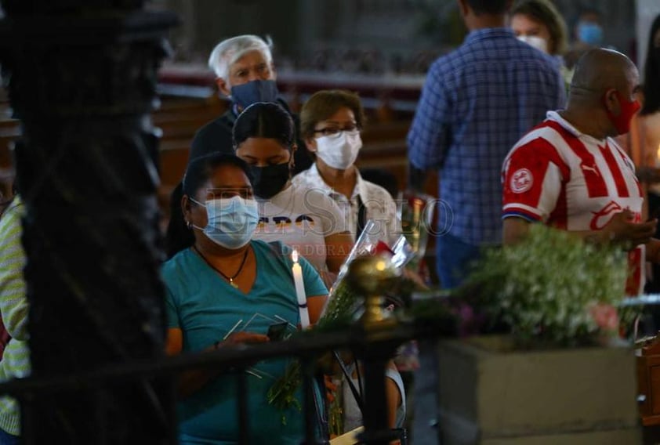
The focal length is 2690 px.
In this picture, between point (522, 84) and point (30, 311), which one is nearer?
point (30, 311)

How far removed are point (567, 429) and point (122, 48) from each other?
1.41 m

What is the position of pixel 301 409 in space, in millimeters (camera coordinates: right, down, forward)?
(-86, 563, 8094)

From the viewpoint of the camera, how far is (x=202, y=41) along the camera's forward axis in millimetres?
45562

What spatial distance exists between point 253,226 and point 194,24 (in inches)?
1480

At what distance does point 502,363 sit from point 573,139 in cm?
274

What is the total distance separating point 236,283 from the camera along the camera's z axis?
8.12 meters

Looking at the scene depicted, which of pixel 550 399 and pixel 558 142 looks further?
pixel 558 142

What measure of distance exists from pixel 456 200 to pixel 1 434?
13.8ft

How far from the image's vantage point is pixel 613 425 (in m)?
6.41

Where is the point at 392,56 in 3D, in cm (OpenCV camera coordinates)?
(83, -220, 3559)

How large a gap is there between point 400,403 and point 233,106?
227 centimetres

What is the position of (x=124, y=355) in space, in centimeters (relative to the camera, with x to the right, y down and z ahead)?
(-46, 30, 604)

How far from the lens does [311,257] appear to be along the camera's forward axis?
988cm

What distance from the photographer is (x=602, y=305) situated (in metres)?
6.36

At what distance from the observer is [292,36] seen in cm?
4559

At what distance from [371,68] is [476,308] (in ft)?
85.4

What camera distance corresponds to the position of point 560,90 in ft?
40.9

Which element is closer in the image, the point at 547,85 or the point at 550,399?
the point at 550,399

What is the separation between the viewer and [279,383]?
7.91 meters

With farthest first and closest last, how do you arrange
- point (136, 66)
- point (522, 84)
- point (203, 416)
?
point (522, 84)
point (203, 416)
point (136, 66)

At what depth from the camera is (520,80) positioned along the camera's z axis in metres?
12.3

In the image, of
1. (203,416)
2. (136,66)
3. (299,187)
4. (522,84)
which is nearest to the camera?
(136,66)
